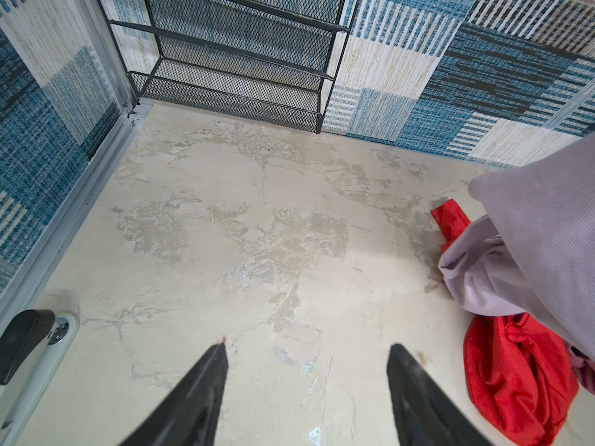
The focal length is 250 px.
depth of the pale lilac cloth at (581, 264)
Round it.
The pale lilac cloth at (581, 264) lies at roughly 0.18 m from the camera.
lateral offset of the pale lilac cloth at (581, 264) from the gripper fingers? Round it.
Measured left/right from the fingertips, the pale lilac cloth at (581, 264) sits 0.20 m to the right.
